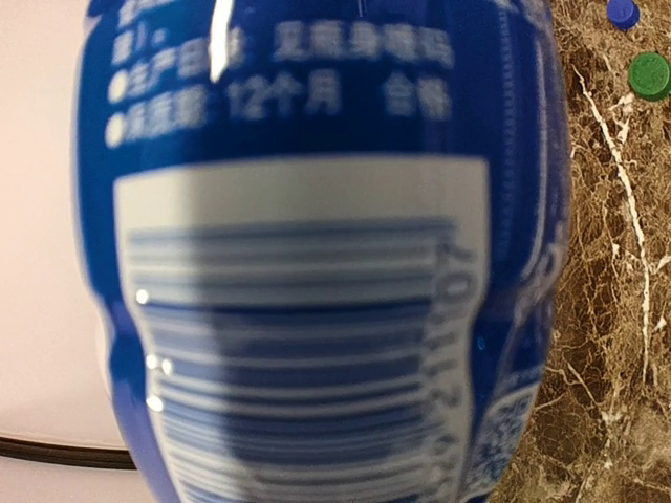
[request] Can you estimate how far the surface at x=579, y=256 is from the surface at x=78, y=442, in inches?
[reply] About 31.8 in.
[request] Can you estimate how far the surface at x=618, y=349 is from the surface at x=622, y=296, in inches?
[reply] About 1.7 in.
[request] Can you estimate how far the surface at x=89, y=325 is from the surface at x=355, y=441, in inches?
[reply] About 25.4 in.
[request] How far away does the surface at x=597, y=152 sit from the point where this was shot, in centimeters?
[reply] Maybe 23.7 cm.
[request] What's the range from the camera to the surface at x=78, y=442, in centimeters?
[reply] 49.7 cm, roughly.
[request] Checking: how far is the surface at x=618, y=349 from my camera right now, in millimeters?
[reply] The surface at x=618, y=349 sits about 212 mm away.
